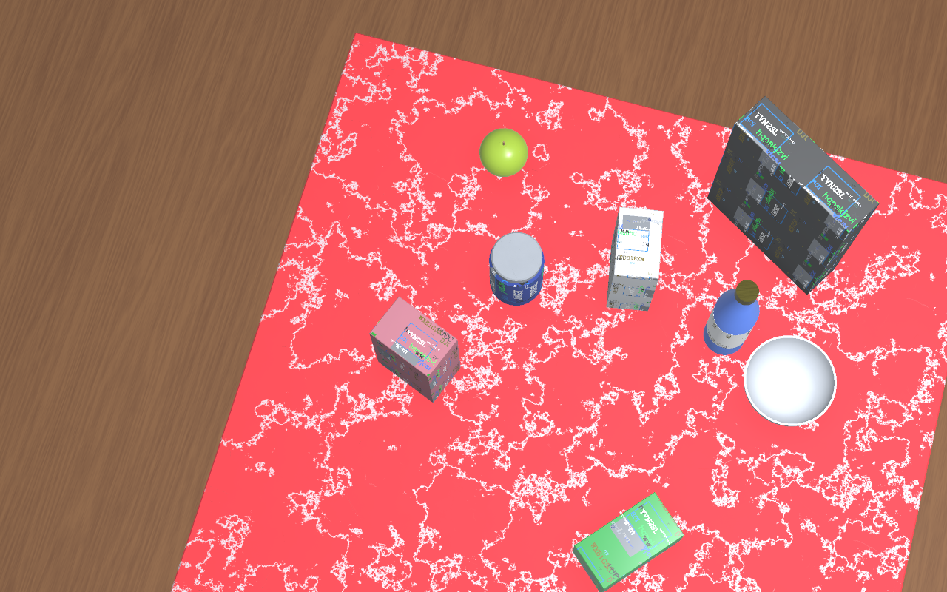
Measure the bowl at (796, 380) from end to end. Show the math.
Real size ≈ 12.8 cm
Edge pixels: (743, 380), (836, 380)
Size in the image = 836 - 743 = 93 px
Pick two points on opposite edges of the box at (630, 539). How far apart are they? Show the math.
Real size ≈ 13.8 cm
Edge pixels: (585, 571), (669, 514)
Size in the image = √((669 - 585)² + (571 - 514)²) = 102 px
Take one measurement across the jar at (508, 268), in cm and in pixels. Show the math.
Real size ≈ 7.5 cm
Edge pixels: (489, 268), (543, 268)
Size in the image = 543 - 489 = 54 px
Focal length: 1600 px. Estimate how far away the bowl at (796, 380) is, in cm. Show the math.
Depth = focal length × real size / size in the image = 1600 × 12.8 / 93 = 220.2 cm
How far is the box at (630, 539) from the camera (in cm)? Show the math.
Depth = focal length × real size / size in the image = 1600 × 13.8 / 102 = 216.5 cm
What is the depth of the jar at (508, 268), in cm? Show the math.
Depth = focal length × real size / size in the image = 1600 × 7.5 / 54 = 222.2 cm
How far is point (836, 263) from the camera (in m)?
2.278
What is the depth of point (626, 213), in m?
2.192
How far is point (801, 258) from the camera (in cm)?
224.1
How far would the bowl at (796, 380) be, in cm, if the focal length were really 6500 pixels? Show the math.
Depth = focal length × real size / size in the image = 6500 × 12.8 / 93 = 894.6 cm
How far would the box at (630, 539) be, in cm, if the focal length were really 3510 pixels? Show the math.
Depth = focal length × real size / size in the image = 3510 × 13.8 / 102 = 474.9 cm
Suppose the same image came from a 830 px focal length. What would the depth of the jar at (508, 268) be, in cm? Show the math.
Depth = focal length × real size / size in the image = 830 × 7.5 / 54 = 115.3 cm
